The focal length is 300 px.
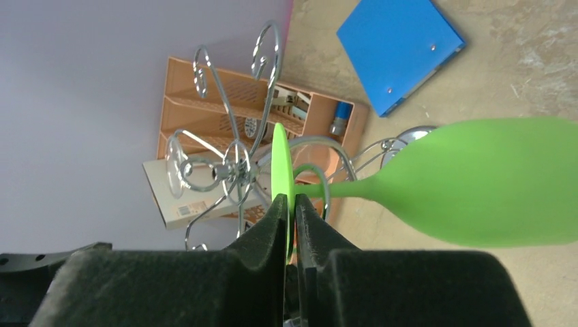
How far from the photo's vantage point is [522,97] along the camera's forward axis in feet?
1.178

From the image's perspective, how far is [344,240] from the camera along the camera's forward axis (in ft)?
0.287

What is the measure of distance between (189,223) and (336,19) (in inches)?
19.49

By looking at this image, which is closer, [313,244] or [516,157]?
[313,244]

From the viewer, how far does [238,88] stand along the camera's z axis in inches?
27.56

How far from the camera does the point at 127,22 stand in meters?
0.576

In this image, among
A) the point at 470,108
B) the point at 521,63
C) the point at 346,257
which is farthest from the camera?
the point at 470,108

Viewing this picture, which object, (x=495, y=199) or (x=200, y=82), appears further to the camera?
(x=200, y=82)

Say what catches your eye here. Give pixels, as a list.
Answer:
- green wine glass [478, 183]

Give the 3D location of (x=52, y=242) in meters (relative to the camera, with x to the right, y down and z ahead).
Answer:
(-0.507, 0.156, 0.613)

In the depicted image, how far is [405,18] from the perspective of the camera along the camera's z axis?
18.68 inches

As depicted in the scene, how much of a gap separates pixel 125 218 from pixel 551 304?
30.42 inches

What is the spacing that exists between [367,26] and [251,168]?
1.374 ft

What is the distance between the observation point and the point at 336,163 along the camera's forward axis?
0.558m

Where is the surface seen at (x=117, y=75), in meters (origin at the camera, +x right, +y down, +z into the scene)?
(-0.358, -0.187, 0.593)

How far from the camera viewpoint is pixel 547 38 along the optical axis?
0.342 metres

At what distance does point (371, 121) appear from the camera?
1.763ft

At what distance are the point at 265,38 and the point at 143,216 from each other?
531 millimetres
